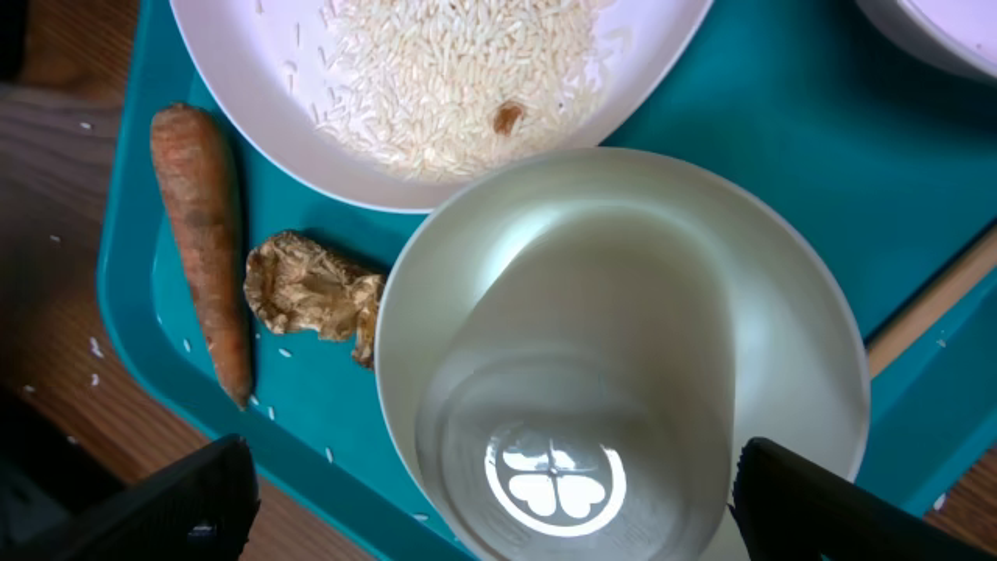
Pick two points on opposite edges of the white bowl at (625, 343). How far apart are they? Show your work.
Real span ≈ 11.5 cm
Edge pixels: (376, 354), (865, 354)
Span in the image = 865 − 376 = 489 px
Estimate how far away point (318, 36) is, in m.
0.177
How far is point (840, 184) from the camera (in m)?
0.139
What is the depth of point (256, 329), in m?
0.217
